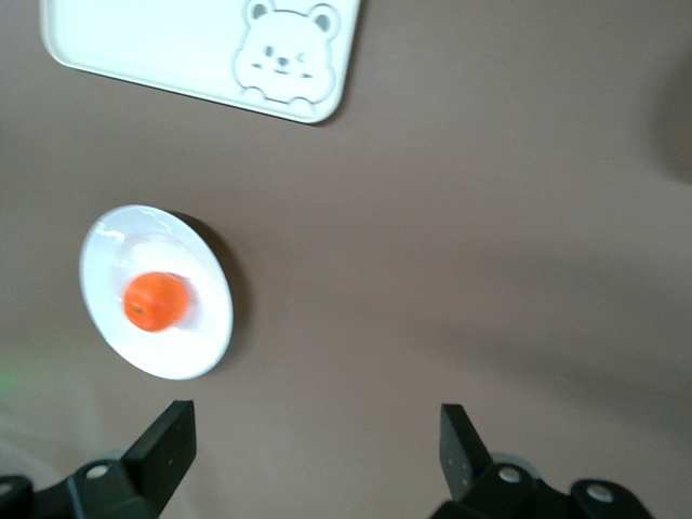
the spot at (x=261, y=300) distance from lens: 510 mm.
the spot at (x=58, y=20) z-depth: 497 mm.
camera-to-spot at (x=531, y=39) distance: 358 mm.
